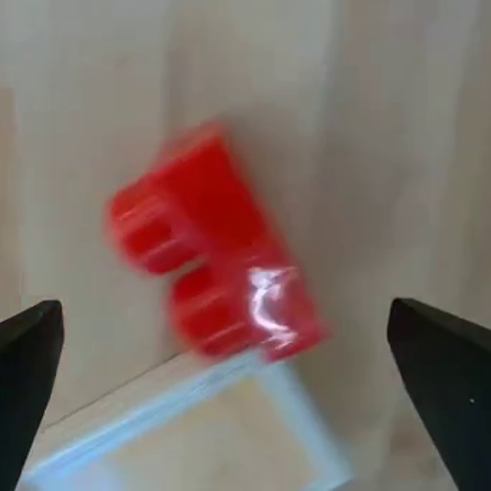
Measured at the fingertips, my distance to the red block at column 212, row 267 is 1.6 centimeters.
